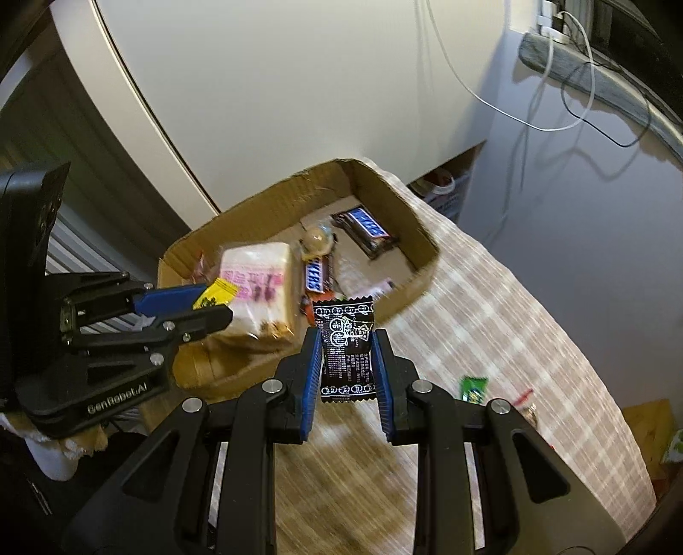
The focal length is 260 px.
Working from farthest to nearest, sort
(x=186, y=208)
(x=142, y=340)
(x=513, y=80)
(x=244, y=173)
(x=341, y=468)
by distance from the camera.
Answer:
(x=513, y=80) > (x=244, y=173) > (x=186, y=208) > (x=341, y=468) > (x=142, y=340)

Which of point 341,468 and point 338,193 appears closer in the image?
point 341,468

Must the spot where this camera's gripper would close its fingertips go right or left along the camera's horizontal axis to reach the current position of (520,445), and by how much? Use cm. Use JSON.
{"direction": "right", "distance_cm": 5.0}

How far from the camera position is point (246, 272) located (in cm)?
25.2

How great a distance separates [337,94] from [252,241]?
0.214 meters

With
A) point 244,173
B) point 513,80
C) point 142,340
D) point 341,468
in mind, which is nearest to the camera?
point 142,340

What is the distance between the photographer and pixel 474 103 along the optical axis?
0.420 meters

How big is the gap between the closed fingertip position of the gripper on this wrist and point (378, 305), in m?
0.076

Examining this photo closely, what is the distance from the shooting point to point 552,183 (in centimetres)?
44.6

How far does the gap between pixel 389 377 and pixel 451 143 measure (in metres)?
0.552

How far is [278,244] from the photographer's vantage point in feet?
0.894

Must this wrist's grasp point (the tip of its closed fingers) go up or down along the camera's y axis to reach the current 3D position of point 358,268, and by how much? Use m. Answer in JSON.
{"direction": "up", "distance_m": 0.040}

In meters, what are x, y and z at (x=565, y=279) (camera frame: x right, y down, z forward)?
(0.620, 0.022, 0.537)

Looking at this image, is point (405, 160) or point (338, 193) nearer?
point (338, 193)

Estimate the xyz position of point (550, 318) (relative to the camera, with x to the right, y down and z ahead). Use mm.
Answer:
(224, 51, 217)

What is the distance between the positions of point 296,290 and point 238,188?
0.155m

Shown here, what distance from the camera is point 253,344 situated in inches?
9.02

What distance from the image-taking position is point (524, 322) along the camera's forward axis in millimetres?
219

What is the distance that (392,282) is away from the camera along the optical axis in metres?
0.261

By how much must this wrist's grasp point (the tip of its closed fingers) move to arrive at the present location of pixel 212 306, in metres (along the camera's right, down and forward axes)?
(-0.083, -0.015, 0.022)

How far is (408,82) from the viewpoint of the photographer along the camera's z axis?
1.026 ft

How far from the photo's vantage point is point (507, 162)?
539mm

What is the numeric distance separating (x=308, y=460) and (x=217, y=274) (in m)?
0.206

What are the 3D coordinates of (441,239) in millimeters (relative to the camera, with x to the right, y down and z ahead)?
(111, -36, 280)

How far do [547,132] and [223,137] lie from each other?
613 mm

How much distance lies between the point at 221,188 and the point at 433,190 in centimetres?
52.9

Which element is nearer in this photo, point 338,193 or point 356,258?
point 356,258
